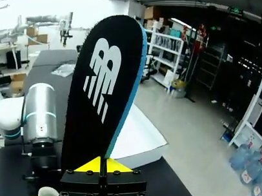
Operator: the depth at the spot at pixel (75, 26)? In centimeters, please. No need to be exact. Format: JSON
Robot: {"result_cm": 360}
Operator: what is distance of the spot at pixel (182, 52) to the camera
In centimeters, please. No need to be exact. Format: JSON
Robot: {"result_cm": 309}
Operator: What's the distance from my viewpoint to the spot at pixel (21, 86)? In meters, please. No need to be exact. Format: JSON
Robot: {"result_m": 1.96}
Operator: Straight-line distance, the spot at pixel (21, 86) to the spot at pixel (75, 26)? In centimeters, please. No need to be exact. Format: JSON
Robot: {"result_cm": 265}
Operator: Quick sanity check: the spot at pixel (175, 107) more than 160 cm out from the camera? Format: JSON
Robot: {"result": true}
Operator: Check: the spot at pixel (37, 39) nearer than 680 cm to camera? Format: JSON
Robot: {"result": true}
